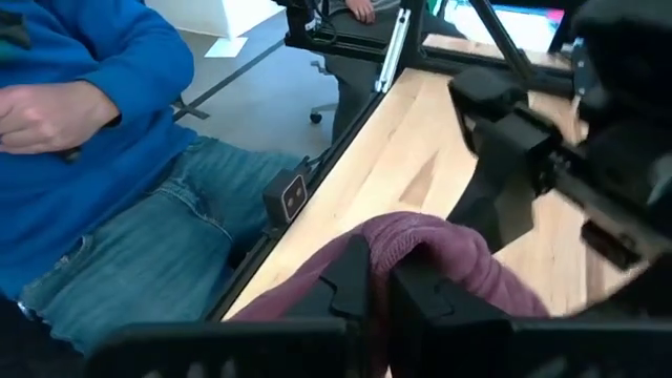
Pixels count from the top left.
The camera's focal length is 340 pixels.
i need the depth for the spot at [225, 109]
211.0 cm
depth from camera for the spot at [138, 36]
50.5 cm
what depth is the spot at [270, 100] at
217.7 cm
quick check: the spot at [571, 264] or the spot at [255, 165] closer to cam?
The spot at [571, 264]
